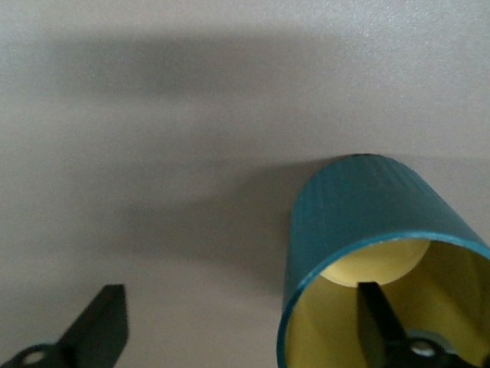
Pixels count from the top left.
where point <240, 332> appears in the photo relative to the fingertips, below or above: below
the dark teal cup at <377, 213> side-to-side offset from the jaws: 4.6 centimetres right
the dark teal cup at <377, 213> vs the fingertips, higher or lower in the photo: higher
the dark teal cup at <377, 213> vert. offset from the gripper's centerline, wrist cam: 3.7 centimetres up
